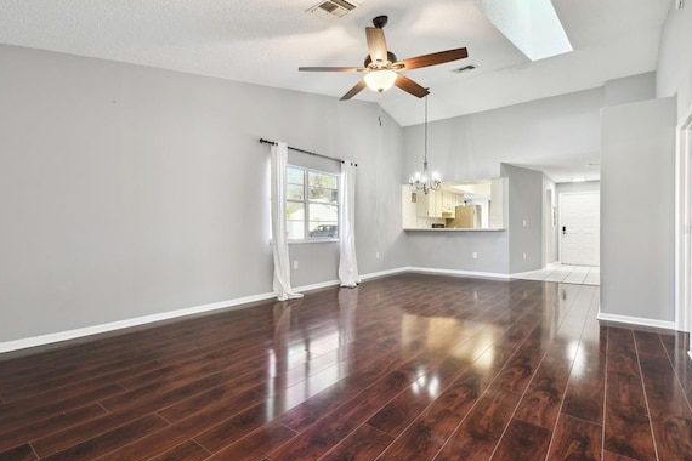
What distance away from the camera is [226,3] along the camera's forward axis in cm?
292

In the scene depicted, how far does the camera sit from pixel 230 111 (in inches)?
182

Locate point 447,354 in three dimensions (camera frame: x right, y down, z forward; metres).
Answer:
(0.82, 1.01, 2.93)

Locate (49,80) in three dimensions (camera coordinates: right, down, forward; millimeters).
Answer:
(-2711, -1366, 3192)

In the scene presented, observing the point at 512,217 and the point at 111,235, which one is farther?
the point at 512,217

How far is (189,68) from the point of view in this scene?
406cm

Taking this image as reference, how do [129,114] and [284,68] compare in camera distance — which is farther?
[284,68]

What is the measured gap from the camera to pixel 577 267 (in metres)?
8.99

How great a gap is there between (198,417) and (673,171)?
4621 mm

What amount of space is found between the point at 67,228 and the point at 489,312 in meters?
4.58

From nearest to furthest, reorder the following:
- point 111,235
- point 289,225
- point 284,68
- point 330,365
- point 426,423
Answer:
point 426,423, point 330,365, point 111,235, point 284,68, point 289,225

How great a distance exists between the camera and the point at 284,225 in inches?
200

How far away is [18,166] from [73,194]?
444mm

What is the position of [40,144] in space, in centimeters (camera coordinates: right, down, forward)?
(-276, -77, 316)

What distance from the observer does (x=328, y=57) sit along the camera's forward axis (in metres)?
4.28

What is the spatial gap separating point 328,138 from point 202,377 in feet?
14.8

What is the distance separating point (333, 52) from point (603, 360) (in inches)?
157

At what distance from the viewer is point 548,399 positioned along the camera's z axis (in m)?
2.17

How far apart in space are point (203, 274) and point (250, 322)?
0.96 m

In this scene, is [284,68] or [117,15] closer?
[117,15]

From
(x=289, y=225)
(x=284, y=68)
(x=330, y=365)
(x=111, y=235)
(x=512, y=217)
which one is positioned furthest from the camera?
(x=512, y=217)

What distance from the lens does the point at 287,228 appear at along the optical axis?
5401 millimetres

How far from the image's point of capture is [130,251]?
3712 millimetres
